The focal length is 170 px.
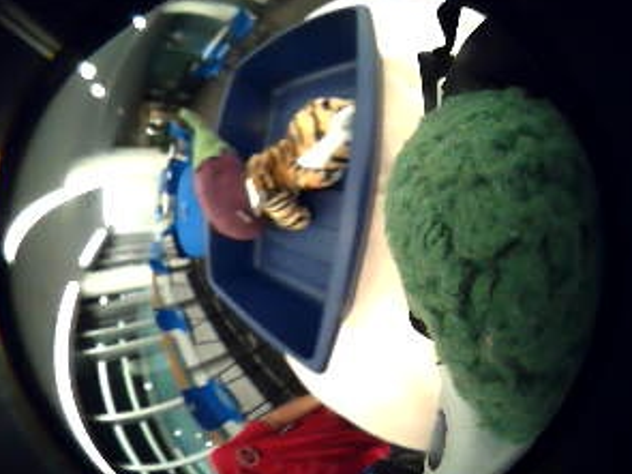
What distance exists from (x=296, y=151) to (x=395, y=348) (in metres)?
0.29

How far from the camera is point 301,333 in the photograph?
7.03 inches

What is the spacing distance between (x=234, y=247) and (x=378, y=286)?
0.763ft

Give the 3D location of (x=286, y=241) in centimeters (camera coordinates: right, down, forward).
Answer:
(-4.8, 0.7, 26.7)

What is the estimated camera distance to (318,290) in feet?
0.78

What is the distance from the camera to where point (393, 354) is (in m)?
0.20

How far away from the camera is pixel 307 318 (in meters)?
0.20

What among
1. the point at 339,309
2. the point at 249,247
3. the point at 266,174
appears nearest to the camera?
the point at 339,309

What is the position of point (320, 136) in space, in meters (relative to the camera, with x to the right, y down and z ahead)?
(0.009, -0.119, 0.179)

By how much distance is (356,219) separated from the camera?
123 millimetres

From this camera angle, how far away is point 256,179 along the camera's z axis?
0.18 meters

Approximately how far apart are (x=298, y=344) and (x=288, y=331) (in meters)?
0.02

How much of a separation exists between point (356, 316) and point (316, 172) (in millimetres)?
197

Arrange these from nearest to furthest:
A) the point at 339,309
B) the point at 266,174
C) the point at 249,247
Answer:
the point at 339,309
the point at 266,174
the point at 249,247

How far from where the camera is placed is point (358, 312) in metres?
0.22

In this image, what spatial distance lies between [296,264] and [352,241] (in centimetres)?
14.8

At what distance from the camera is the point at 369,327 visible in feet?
0.70

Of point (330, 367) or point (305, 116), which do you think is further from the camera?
point (330, 367)

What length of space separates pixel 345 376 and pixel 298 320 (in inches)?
6.35

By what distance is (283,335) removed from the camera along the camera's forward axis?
0.17 m

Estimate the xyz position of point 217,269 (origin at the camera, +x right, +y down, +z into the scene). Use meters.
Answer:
(-0.167, 0.058, 0.251)

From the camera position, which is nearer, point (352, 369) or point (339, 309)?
point (339, 309)

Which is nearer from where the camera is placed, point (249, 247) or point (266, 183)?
point (266, 183)
